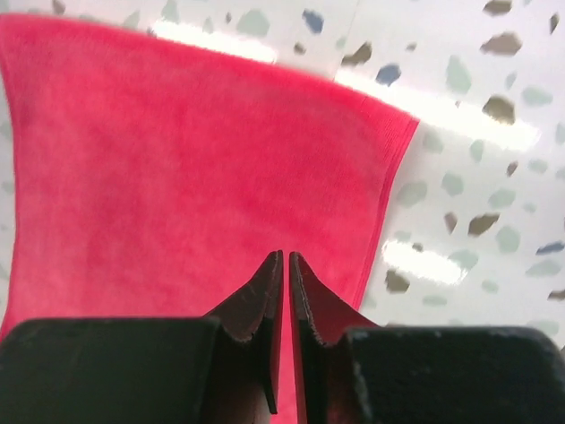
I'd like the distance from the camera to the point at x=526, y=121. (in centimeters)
20.9
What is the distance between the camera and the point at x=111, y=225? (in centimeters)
27.6
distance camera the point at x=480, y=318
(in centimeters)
24.4
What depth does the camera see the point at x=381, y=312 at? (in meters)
0.257
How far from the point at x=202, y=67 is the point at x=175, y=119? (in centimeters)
4.0
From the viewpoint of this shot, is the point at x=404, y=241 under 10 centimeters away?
no
